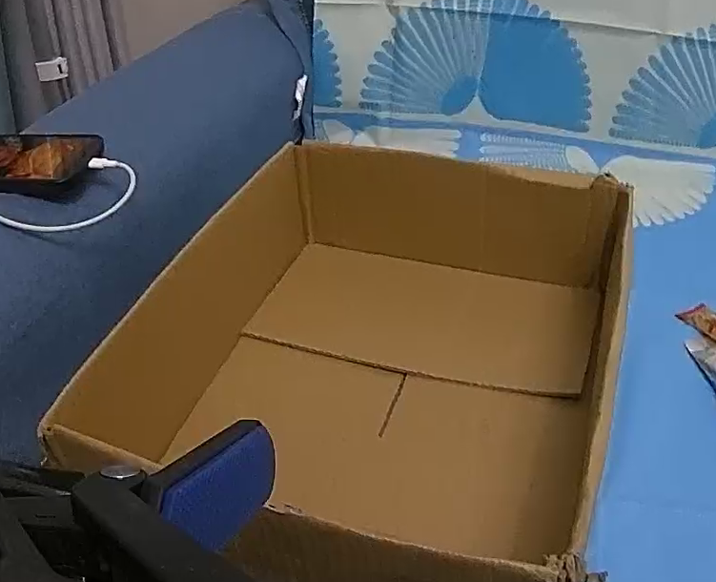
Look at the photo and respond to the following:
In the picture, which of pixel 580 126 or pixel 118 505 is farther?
pixel 580 126

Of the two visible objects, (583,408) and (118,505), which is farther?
(583,408)

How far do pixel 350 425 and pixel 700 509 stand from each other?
24.2 centimetres

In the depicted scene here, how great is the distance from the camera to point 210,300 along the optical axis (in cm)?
51.5

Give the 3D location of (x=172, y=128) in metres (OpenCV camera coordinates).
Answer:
(-0.176, -0.147, 0.638)

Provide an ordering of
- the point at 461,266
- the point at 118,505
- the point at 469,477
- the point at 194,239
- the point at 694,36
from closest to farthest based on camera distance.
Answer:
the point at 118,505
the point at 469,477
the point at 194,239
the point at 461,266
the point at 694,36

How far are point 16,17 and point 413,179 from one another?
696 mm

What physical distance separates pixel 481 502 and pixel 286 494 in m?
0.12

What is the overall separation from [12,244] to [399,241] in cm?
32.2

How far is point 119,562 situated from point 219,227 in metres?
0.45

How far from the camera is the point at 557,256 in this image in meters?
0.56

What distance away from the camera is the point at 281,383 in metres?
0.52

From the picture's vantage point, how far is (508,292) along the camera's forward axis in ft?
1.90

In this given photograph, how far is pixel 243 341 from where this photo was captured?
1.817 ft

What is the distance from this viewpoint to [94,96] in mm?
664

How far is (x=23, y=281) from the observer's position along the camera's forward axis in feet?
1.53

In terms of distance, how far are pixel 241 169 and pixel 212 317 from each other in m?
0.24

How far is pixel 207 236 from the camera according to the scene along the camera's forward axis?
19.82 inches

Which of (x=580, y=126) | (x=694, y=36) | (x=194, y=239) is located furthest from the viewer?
(x=580, y=126)

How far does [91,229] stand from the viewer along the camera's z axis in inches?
20.22

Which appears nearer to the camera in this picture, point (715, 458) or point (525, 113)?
point (715, 458)

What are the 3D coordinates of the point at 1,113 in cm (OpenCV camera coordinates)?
(-54.7, -25.2, 95.5)

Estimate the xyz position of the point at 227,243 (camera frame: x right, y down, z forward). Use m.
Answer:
(-0.098, -0.034, 0.527)
